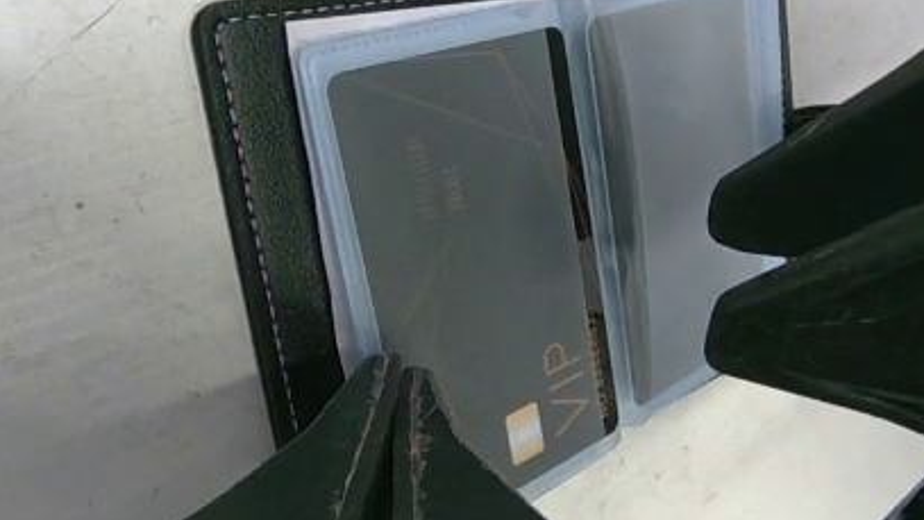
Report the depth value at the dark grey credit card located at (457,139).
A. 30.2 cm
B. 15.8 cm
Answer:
B
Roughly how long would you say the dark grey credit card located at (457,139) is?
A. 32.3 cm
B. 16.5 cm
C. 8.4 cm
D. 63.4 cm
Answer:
C
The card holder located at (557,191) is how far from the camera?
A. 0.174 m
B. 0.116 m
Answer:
A
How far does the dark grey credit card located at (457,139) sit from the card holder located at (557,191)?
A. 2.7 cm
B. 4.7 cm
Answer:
A
